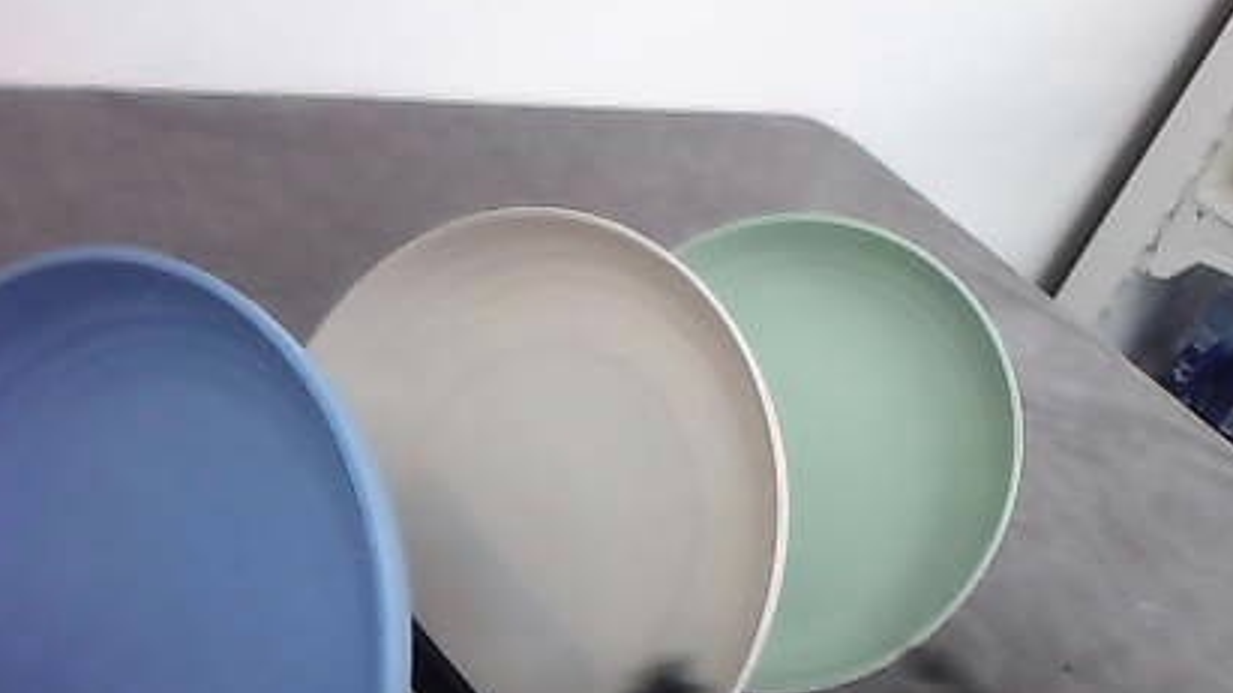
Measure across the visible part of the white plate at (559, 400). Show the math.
True size ≈ 16.3 cm
Edges: (495, 212), (628, 692)
Size in pixels = sqrt((628 - 495)^2 + (692 - 212)^2) = 498 px
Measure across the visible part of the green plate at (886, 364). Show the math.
True size ≈ 18.6 cm
Edges: (832, 221), (901, 651)
Size in pixels = sqrt((901 - 832)^2 + (651 - 221)^2) = 436 px
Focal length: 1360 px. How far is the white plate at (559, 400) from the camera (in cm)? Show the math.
Distance from the camera = focal length * true size / size in pixels = 1360 * 16.3 / 498 = 44.5 cm
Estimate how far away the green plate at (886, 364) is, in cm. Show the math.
Distance from the camera = focal length * true size / size in pixels = 1360 * 18.6 / 436 = 58.0 cm
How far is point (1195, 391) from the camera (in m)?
1.899
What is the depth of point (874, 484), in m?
0.567
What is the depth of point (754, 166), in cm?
105.6
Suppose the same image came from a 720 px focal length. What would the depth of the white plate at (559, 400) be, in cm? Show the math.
Distance from the camera = focal length * true size / size in pixels = 720 * 16.3 / 498 = 23.6 cm
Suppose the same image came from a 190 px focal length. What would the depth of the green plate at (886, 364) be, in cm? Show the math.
Distance from the camera = focal length * true size / size in pixels = 190 * 18.6 / 436 = 8.1 cm
